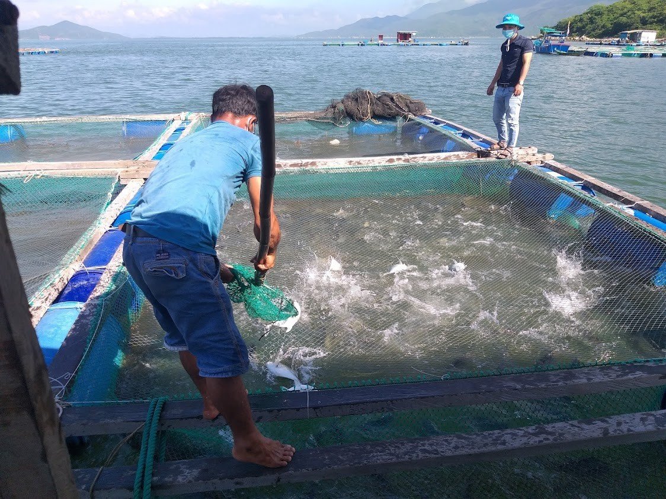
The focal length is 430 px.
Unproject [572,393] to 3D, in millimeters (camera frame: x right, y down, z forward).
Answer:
(1272, 767, 2264)

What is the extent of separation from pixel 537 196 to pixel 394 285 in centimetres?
251

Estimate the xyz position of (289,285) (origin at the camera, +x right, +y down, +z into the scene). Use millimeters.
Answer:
(-474, 394, 4645)

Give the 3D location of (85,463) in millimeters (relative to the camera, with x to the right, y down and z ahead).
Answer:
(-1533, 1326, 2637)

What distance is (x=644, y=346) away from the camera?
3822 mm

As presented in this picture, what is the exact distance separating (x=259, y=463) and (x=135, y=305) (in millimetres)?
2563

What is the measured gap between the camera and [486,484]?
2.65 metres

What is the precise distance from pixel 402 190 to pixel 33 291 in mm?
4668

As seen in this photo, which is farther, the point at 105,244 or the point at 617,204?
the point at 617,204

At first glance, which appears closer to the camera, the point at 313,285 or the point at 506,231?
the point at 313,285

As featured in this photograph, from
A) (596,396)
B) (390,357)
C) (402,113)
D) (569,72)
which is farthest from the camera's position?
(569,72)

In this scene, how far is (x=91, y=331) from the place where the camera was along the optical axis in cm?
305

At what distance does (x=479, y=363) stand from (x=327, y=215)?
296cm

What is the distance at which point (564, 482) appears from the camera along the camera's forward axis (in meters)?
2.65

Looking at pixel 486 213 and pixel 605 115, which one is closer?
pixel 486 213

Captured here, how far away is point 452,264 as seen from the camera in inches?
202

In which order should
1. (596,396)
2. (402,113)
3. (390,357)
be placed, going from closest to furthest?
1. (596,396)
2. (390,357)
3. (402,113)

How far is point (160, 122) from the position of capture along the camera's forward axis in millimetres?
10359

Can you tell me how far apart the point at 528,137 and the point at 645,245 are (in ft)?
27.3

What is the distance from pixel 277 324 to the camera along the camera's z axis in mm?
3949

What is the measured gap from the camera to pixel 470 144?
736 centimetres

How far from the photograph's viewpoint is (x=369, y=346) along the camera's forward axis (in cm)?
388

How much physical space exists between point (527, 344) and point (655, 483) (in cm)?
138
